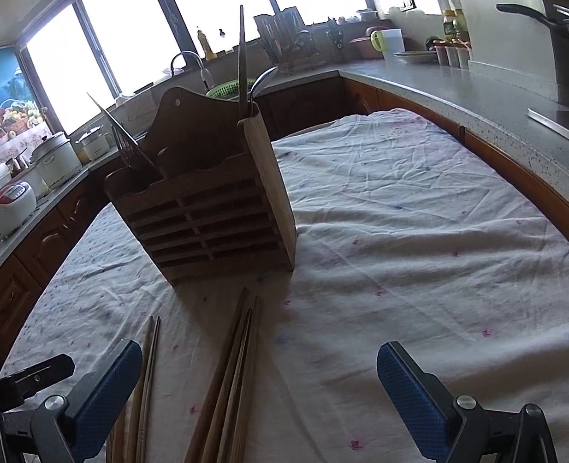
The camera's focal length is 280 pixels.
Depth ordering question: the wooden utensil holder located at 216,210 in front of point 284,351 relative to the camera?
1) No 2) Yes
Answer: 1
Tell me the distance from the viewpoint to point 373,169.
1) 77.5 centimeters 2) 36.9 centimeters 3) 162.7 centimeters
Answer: 2
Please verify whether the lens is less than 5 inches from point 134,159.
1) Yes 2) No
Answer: 2
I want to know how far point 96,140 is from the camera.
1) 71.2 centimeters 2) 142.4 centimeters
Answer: 2
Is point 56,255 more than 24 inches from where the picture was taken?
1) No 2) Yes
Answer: 2
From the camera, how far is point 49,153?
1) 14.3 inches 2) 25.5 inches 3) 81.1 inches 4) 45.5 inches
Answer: 4
